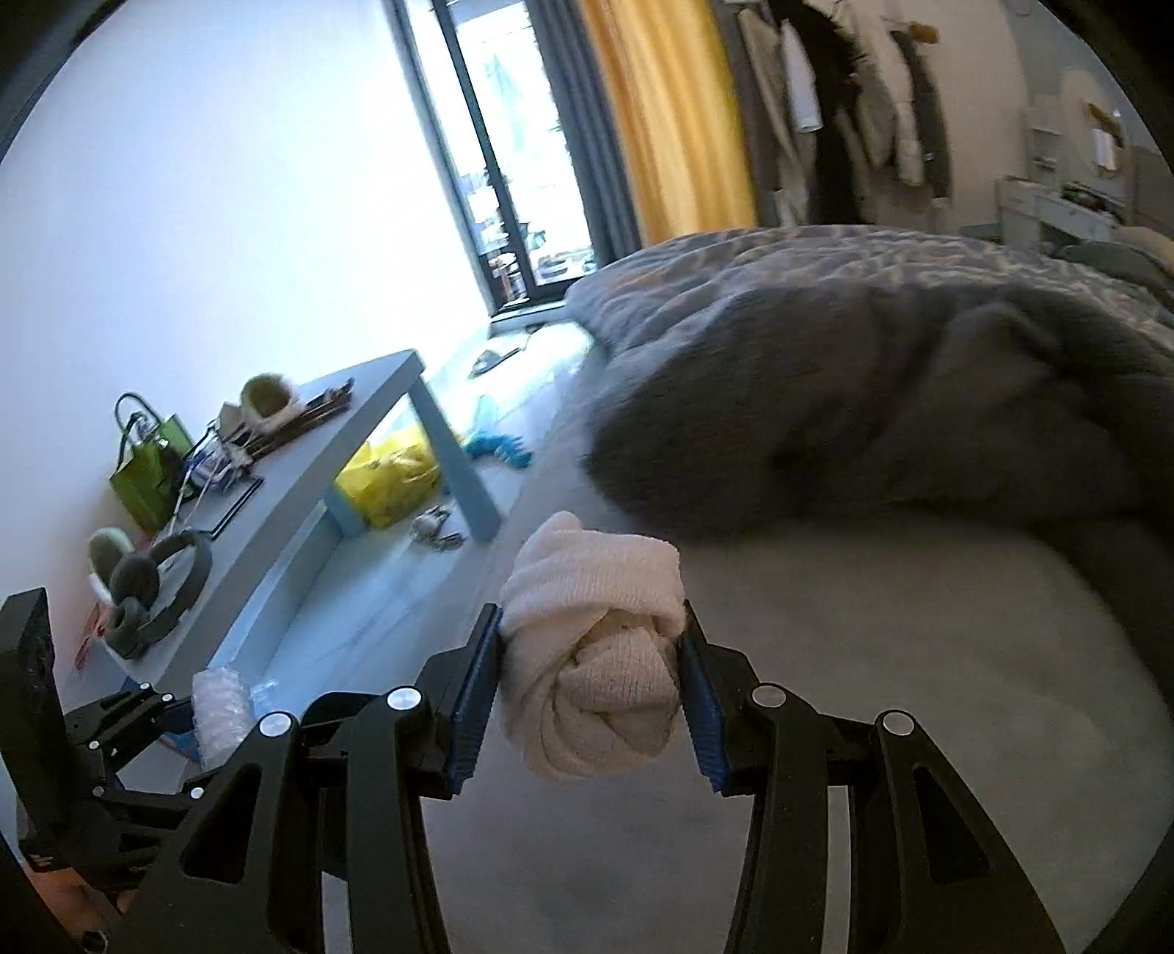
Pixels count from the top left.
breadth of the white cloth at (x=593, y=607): 4 centimeters.
